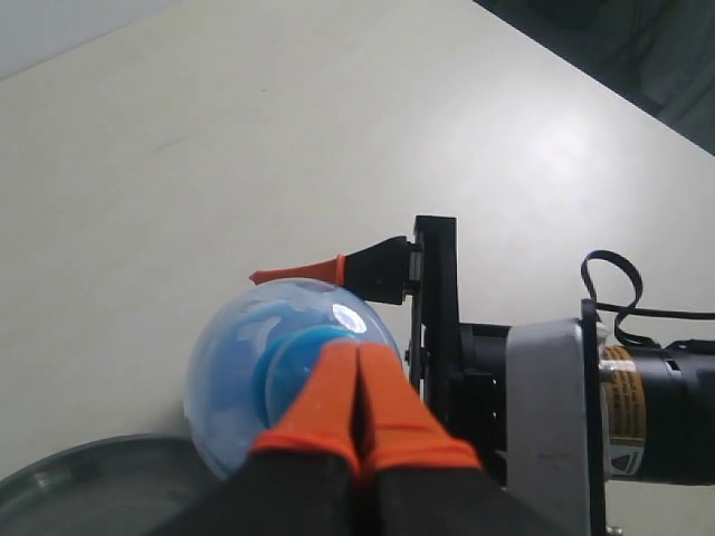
Input: What's the distance from my viewpoint to the surface at [525, 462]?
a. 8.3 cm b. 17.9 cm c. 3.8 cm d. 1.8 cm
Output: b.
Input: Of the surface at [544, 174] and the surface at [142, 377], which lies nearer to the camera?
a. the surface at [544, 174] b. the surface at [142, 377]
Output: b.
Input: Report the depth value at the surface at [607, 219].
a. 100.7 cm b. 53.8 cm
Output: b.
